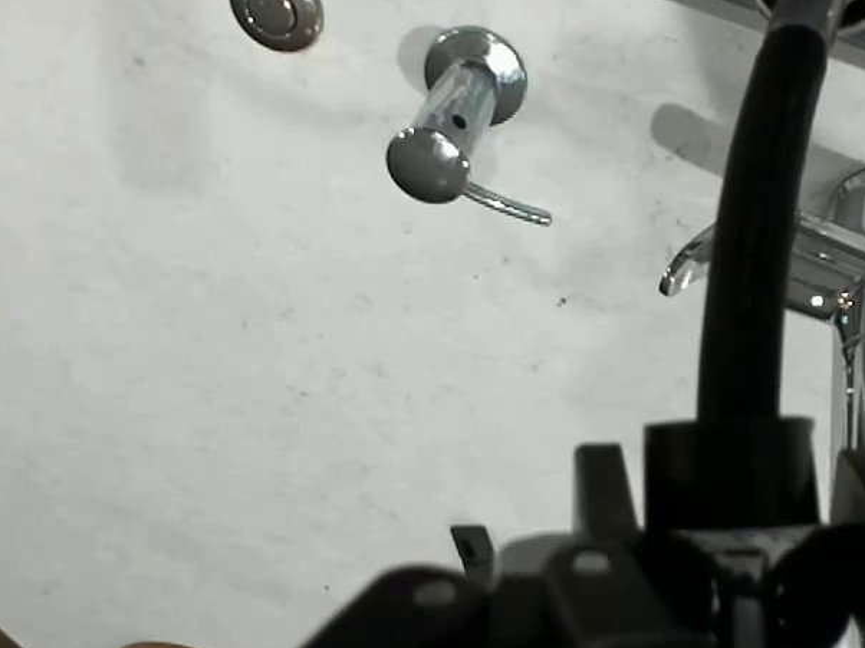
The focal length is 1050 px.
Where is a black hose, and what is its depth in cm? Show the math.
Position in the image: (753, 236)
Opposite edges: (717, 219), (795, 229)
Apparent span = √((795 - 717)² + (229 - 219)²) = 79 px
Physical span ≈ 1.3 cm
Distance = focal length · physical span / apparent span = 1050 · 1.3 / 79 = 17.3 cm
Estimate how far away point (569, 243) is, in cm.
57.1
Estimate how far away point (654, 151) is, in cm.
51.9
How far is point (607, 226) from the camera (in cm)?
55.8
